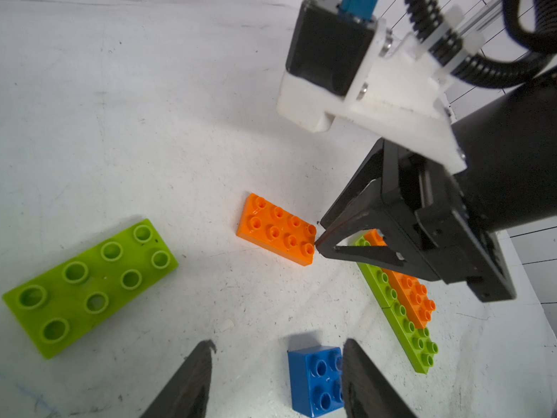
**Along the gripper's forward direction, how far do the fingertips have left to the blue square brick at pixel (315, 379)? Use a full sentence.**
Along the tool axis, the blue square brick at pixel (315, 379) sits beyond the tool tip by 0.025 meters.

**Figure out the distance from the fingertips to the single lime-green brick at pixel (88, 288). Use a full sentence.**
The separation between the fingertips and the single lime-green brick at pixel (88, 288) measures 0.085 meters.

**How far do I shift left or right to line up with the blue square brick at pixel (315, 379)? Use a full sentence.**
The left-right offset of the blue square brick at pixel (315, 379) with respect to the end effector is 0.031 meters to the right.

**How much up-down offset separates the blue square brick at pixel (315, 379) from the TCP's approach line in the tool frame? Use a full sentence.**
In tool coordinates, the vertical delta from the gripper's pointing axis to the blue square brick at pixel (315, 379) is 0.062 meters down.

